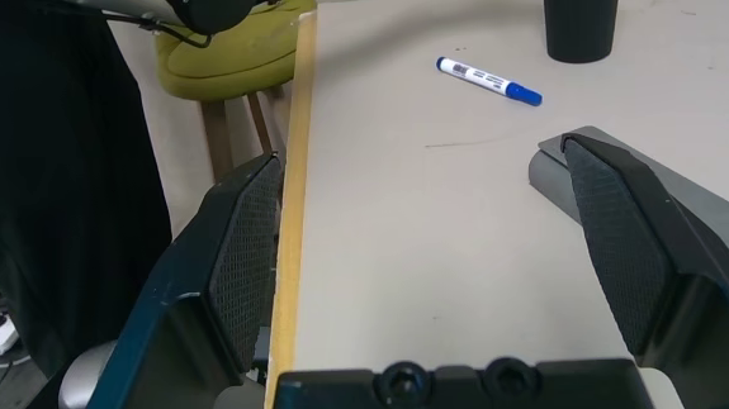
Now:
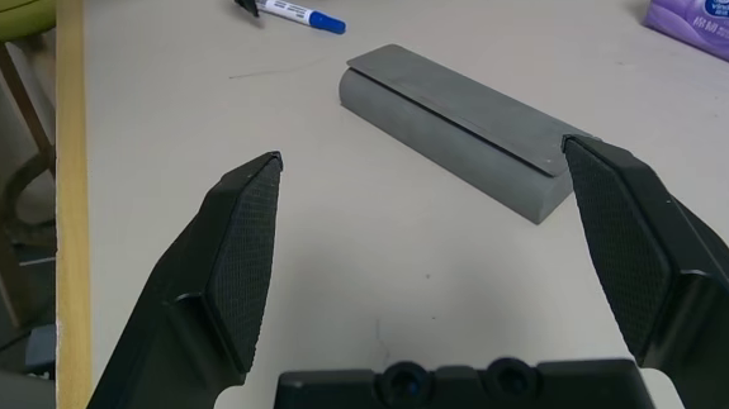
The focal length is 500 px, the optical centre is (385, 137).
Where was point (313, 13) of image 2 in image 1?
[510, 84]
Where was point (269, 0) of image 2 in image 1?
[469, 69]
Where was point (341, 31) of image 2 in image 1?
[537, 103]
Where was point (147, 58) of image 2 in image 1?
[359, 123]
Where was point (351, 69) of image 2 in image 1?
[542, 151]
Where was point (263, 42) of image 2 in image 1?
[460, 112]
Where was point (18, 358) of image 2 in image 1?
hidden
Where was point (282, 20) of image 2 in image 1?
[480, 90]
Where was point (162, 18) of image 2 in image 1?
[375, 84]
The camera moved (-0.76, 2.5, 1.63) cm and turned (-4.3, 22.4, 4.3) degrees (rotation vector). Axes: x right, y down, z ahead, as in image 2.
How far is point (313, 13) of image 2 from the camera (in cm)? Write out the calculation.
In image 1: (510, 84)
Lens distortion: small
With the camera's turn undone = (510, 84) rotated by (4.3, -22.4, -4.3) degrees = (306, 45)
Disparity in y = 45 - 13 = 32 px
Pixels from centre = 45 - 137 = -92 px
Depth = (focal length * move down - pixels from centre * move ahead) / disparity = (500 * 2.5 - (-92) * 1.63) / 32 = (1250 - (-149.96)) / 32 = 1399.96 / 32 = 43.7 cm
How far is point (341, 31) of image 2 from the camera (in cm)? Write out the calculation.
In image 1: (537, 103)
Lens distortion: small
With the camera's turn undone = (537, 103) rotated by (4.3, -22.4, -4.3) degrees = (333, 63)
Disparity in y = 63 - 31 = 32 px
Pixels from centre = 63 - 137 = -74 px
Depth = (focal length * move down - pixels from centre * move ahead) / disparity = (500 * 2.5 - (-74) * 1.63) / 32 = (1250 - (-120.62)) / 32 = 1370.62 / 32 = 42.8 cm
